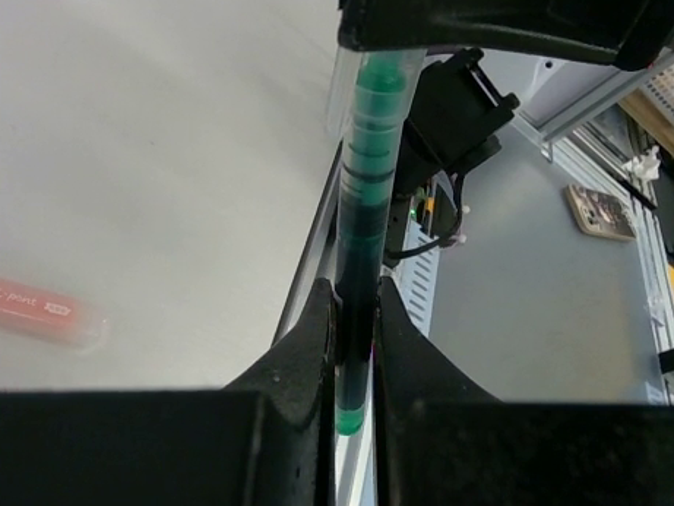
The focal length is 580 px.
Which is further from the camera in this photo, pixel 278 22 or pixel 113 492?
pixel 278 22

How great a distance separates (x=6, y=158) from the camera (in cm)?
35.1

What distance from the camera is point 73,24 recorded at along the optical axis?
0.422 metres

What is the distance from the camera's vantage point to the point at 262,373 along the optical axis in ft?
0.292

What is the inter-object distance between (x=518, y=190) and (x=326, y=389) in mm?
681

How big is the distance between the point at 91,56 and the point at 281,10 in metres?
0.231

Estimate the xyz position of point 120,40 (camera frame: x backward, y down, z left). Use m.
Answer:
(-0.441, -0.165, 0.168)

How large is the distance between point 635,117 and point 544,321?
1.941ft

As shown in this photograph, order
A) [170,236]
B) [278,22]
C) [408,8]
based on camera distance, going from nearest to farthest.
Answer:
1. [408,8]
2. [170,236]
3. [278,22]

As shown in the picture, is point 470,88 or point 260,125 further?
point 260,125

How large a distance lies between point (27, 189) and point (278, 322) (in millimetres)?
183

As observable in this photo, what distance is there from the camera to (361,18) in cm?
5.9

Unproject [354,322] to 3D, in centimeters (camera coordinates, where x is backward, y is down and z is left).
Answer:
(-11.1, 1.3, -0.3)

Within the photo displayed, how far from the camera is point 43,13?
40.9 centimetres

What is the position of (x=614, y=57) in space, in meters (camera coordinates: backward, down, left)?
(-0.110, -0.039, -0.055)

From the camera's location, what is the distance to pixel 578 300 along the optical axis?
68.2 cm

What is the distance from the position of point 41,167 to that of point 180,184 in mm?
91

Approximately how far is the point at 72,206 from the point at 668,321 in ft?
2.582

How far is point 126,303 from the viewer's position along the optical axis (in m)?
0.357

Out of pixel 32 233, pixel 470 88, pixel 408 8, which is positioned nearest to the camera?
pixel 408 8

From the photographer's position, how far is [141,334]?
354 millimetres

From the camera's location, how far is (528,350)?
22.79 inches

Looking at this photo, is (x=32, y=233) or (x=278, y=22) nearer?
(x=32, y=233)
